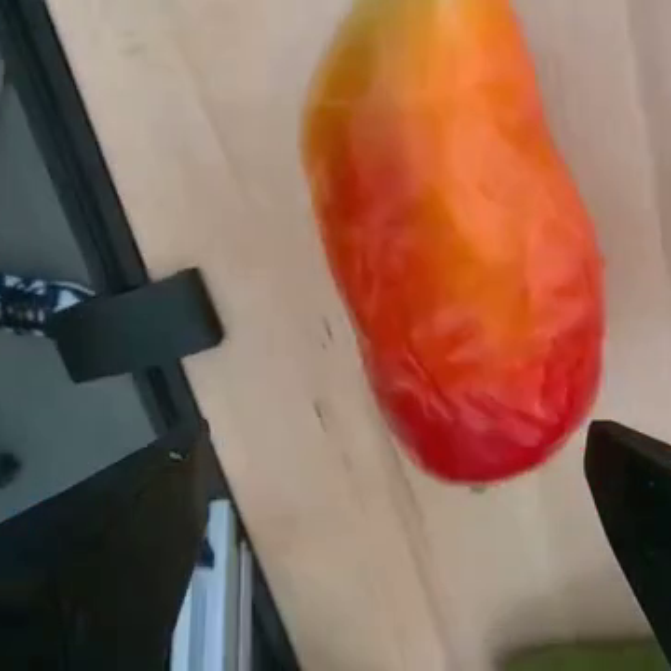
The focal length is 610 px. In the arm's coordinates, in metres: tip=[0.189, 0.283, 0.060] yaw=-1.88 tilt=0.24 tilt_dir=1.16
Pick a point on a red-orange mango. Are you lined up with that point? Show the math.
Red-orange mango: at (459, 245)
Where the gripper would land: (426, 379)
Gap right in the picture ≈ 0.006 m
Gap up in the picture ≈ 0.030 m
Picture right, in the arm's axes = (cos(yaw), sin(yaw)) = (cos(-1.88), sin(-1.88)) = (-0.304, -0.953)
Picture up, in the arm's axes = (-sin(yaw), cos(yaw)) = (0.953, -0.304)
Move = gap right × picture right + gap up × picture up = 0.006 × (-0.304, -0.953) + 0.030 × (0.953, -0.304) = (0.027, -0.015) m
New position = tip + move = (0.189, 0.283) + (0.027, -0.015) = (0.216, 0.268) m
Distance to move = √(0.027² + (-0.015)²) = 0.031 m
Lined up (within 0.02 m)? 0.031 ≥ 0.02, so no
